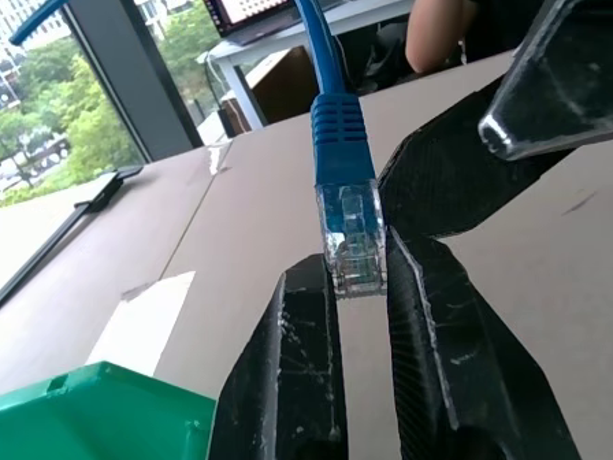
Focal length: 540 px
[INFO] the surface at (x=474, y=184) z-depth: 4.5 in.
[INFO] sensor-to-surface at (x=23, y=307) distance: 18.1 in.
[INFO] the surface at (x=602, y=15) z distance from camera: 2.8 in.
